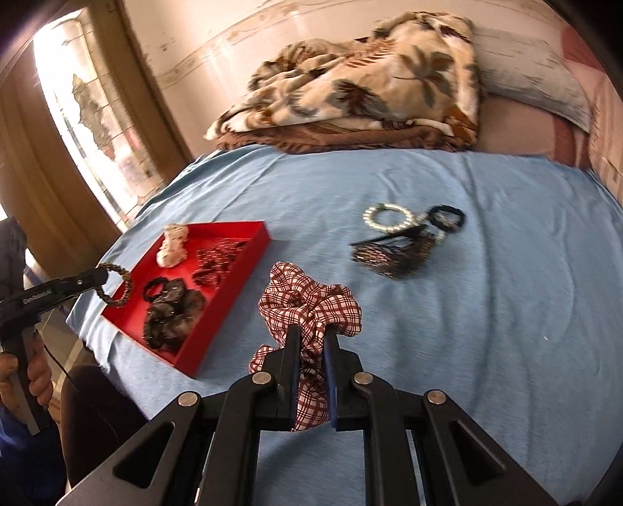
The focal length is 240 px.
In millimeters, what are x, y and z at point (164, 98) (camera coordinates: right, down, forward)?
(-773, -923, 870)

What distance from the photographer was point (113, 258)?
508 mm

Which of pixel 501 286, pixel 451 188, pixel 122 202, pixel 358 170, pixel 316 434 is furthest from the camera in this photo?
pixel 122 202

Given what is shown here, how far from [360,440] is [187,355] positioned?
0.615 feet

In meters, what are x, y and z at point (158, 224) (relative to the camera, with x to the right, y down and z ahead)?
(-0.408, -0.122, 0.554)

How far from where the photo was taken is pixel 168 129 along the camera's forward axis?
98.6 cm

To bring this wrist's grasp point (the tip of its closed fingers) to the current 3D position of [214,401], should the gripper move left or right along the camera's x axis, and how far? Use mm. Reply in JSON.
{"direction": "left", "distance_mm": 33}

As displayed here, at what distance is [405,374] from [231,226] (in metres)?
0.323

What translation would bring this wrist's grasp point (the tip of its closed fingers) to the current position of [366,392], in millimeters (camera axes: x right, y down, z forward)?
(19, 5, -58)

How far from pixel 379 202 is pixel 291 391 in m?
0.339

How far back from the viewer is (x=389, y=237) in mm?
253

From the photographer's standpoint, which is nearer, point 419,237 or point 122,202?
point 419,237

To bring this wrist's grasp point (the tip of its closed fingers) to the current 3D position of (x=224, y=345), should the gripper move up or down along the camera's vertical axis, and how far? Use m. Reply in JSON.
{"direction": "down", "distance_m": 0.050}

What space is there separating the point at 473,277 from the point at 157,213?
0.772m

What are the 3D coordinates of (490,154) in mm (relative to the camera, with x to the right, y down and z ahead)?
(429, -269, 389)

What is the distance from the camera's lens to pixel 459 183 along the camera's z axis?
32.6 centimetres

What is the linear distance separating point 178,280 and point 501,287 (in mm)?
384

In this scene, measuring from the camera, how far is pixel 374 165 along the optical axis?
1.466 ft

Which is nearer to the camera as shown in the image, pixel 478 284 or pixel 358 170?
pixel 478 284

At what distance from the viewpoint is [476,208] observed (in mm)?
279

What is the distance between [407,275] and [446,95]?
18.21 inches

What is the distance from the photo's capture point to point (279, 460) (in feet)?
0.495

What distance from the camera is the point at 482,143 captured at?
0.406 m

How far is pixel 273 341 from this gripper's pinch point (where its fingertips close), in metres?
0.119

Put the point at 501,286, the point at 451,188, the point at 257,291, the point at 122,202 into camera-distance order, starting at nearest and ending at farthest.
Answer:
the point at 501,286 → the point at 257,291 → the point at 451,188 → the point at 122,202

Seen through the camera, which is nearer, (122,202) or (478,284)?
(478,284)

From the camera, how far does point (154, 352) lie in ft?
0.777
